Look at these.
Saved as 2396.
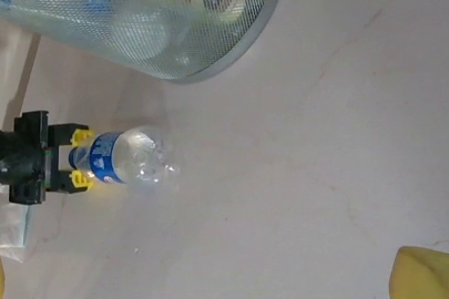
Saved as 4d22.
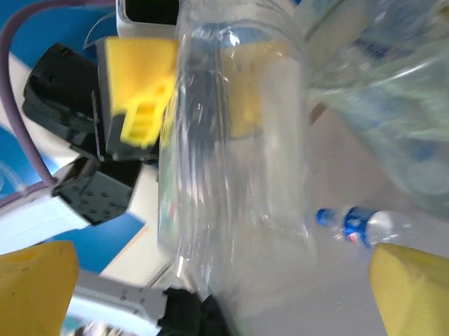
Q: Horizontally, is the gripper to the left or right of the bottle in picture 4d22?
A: left
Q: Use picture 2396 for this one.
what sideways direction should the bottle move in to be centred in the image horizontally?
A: right
